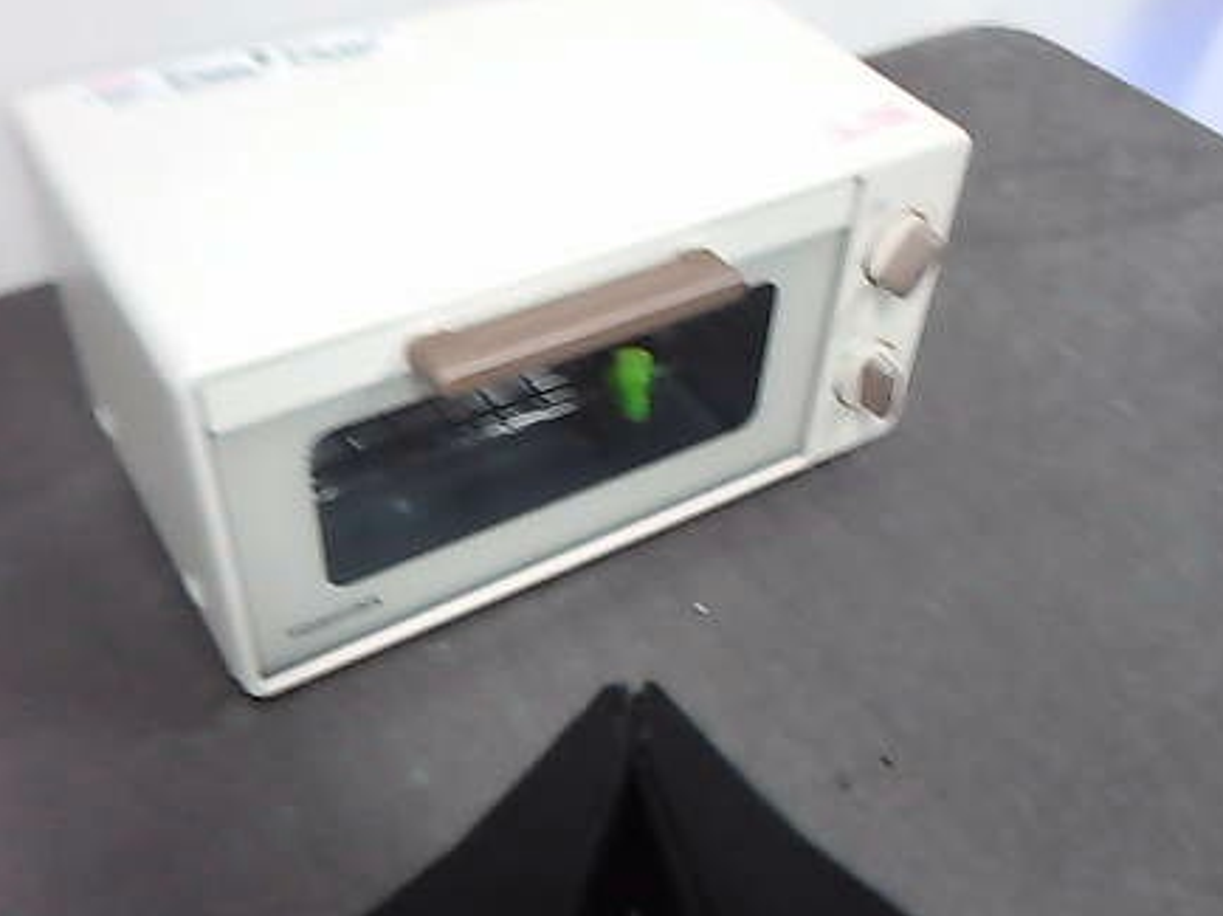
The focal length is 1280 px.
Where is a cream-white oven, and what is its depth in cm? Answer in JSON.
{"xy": [460, 297], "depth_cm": 46.1}
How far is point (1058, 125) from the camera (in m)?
1.012
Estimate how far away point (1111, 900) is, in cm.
52.6
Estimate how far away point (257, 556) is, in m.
0.490
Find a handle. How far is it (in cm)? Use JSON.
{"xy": [618, 311], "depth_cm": 47.9}
